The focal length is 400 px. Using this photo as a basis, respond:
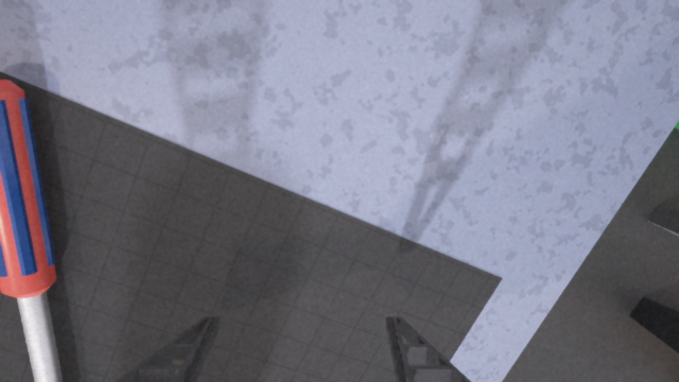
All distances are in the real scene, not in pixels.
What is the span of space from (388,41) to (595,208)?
0.111 m

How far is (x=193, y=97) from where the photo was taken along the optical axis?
0.135 meters

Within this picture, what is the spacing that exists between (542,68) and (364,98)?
0.066 m

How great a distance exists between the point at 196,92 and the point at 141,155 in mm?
29

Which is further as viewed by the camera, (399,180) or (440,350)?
(440,350)

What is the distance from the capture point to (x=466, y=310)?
175 mm

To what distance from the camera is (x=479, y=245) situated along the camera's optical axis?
0.544 feet

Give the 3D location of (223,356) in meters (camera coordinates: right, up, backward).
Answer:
(-0.048, -0.068, -0.167)

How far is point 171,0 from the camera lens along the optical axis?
0.126 meters

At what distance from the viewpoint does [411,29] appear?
0.448 ft

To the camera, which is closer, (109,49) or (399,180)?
(109,49)

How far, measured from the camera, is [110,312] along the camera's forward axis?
0.155m

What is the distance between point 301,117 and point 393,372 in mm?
120

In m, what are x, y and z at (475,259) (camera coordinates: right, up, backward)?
(0.057, -0.029, -0.168)

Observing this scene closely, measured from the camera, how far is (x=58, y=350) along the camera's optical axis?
0.158m

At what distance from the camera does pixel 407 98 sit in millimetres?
144

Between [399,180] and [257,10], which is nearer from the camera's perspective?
[257,10]

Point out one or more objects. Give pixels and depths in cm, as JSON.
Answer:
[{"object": "screwdriver", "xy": [25, 232], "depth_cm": 12.8}]
